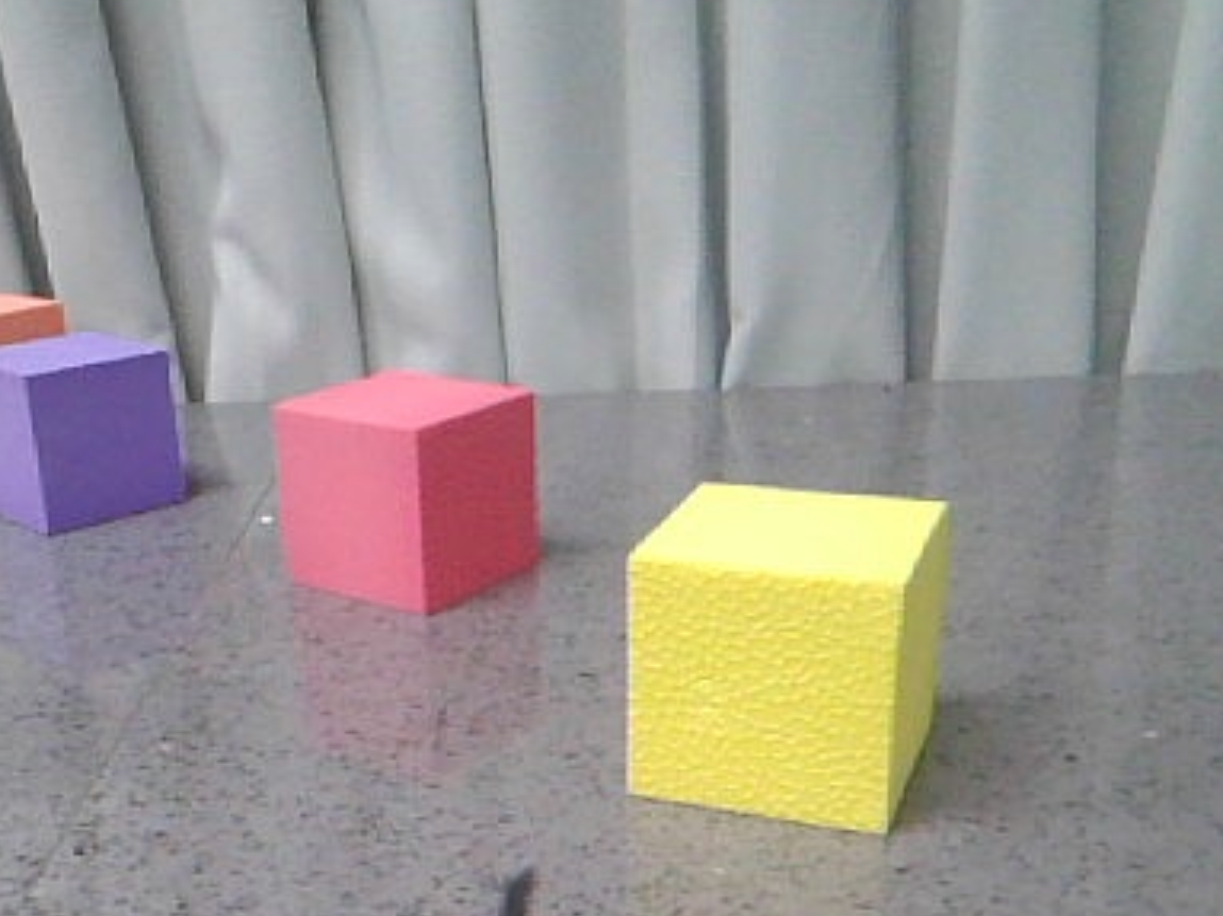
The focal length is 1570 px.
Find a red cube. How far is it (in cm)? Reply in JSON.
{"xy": [407, 483], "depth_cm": 47.3}
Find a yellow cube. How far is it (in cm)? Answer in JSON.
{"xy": [783, 604], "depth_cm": 33.5}
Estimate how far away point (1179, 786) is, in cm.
36.2
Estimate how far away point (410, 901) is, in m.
0.330
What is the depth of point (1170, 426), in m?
0.653
